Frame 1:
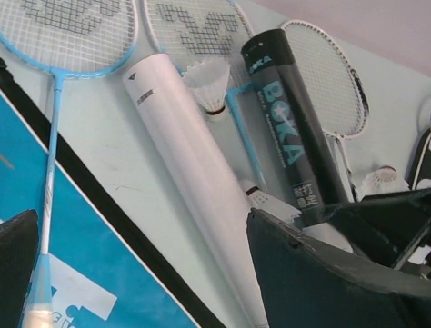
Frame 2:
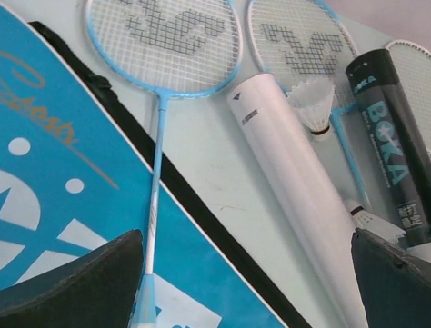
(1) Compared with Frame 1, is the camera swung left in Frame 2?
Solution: yes
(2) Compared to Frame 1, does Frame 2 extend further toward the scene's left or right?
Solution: left
